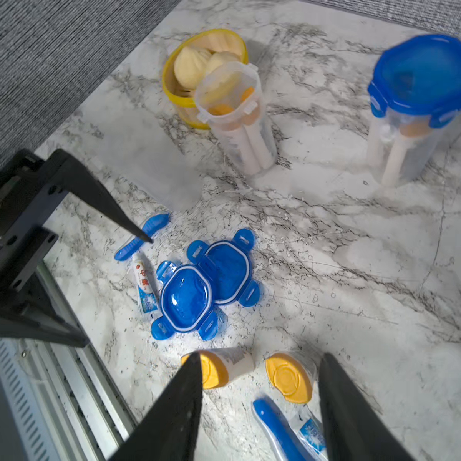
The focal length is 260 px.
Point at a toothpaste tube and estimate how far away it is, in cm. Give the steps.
Position in the image: (146, 298)
Edge pixels: (137, 251), (149, 313)
Span in the image = √((149 − 137)² + (313 − 251)²) = 63 px
Real span ≈ 9.8 cm
Depth = focal length × real span / span in the image = 260 × 9.8 / 63 = 40.4 cm
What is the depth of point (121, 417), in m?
0.34
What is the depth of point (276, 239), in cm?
37.3
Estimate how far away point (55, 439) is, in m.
0.35
